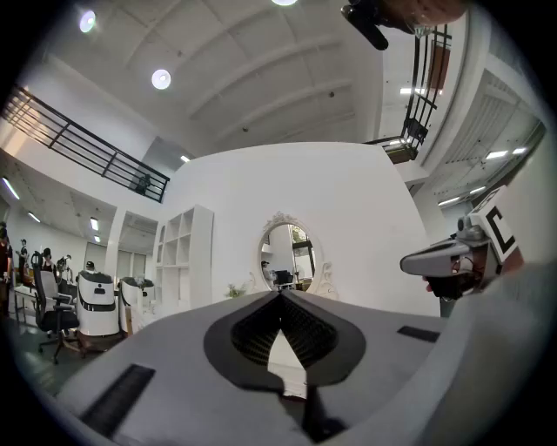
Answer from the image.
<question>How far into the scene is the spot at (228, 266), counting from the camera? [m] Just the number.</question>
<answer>1.164</answer>
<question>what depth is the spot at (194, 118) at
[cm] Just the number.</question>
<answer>332.1</answer>
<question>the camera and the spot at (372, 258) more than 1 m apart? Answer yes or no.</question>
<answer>no</answer>
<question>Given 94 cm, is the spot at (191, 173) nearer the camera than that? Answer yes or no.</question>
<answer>no</answer>
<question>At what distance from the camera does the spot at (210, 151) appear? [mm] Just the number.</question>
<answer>4245</answer>
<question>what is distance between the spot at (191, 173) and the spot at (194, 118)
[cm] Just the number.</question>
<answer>307.0</answer>
